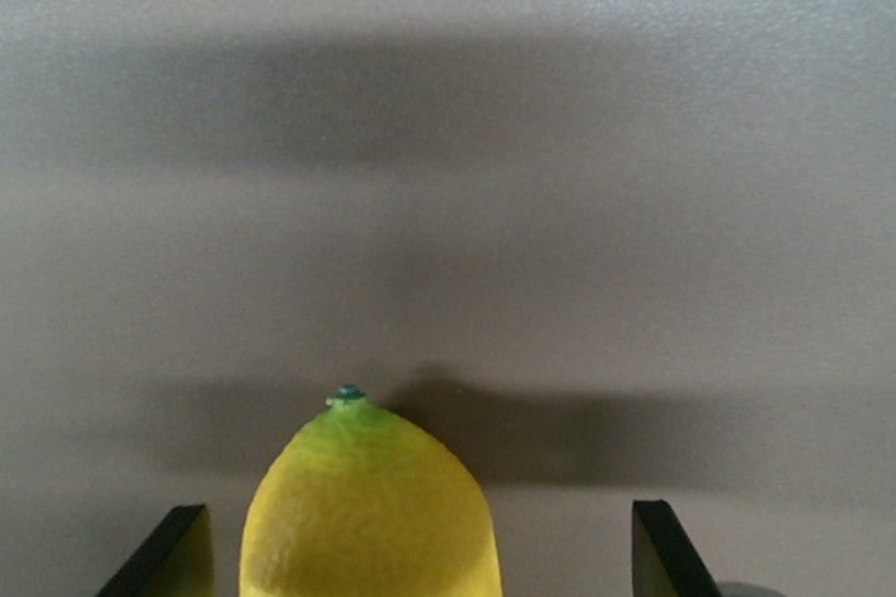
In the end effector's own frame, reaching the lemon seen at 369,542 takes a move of one centimetre left, zero centimetres down and one centimetre back.
